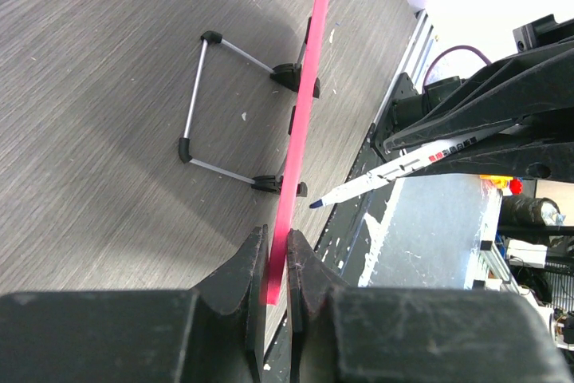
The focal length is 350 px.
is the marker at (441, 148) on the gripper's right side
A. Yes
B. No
A

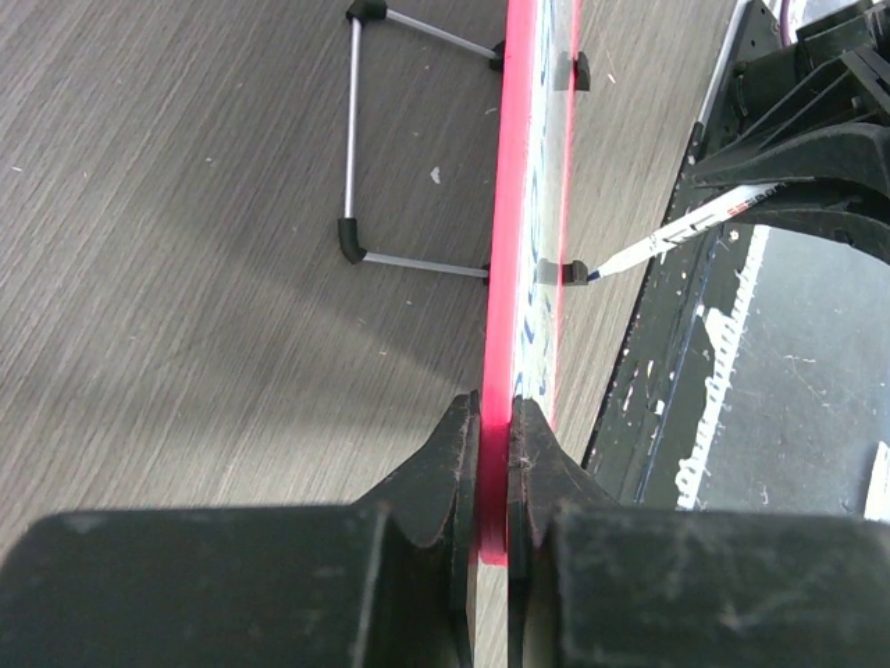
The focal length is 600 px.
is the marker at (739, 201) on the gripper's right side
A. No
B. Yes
B

